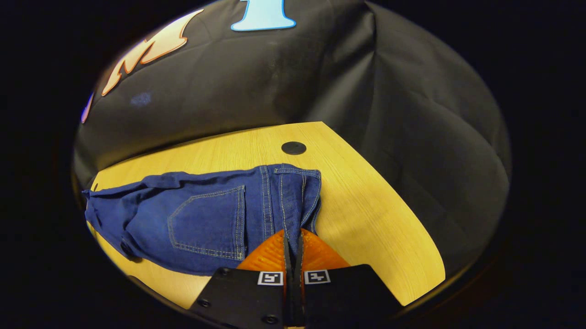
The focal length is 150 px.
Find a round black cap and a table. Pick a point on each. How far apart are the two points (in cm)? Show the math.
Round black cap: pixel (293, 147), depth ≈ 34.1 cm
Table: pixel (366, 192), depth ≈ 23.5 cm
Difference in the image plane ≈ 16.4 cm
Depth difference = 34.1 - 23.5 = 10.6 cm
Distance = √(difference in the image plane² + depth difference²) = √(16.4² + 10.6²) = 19.5 cm
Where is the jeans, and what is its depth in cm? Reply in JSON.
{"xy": [256, 205], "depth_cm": 18.4}
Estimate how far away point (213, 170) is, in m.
0.28
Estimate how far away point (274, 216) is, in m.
0.17
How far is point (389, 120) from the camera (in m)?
0.45
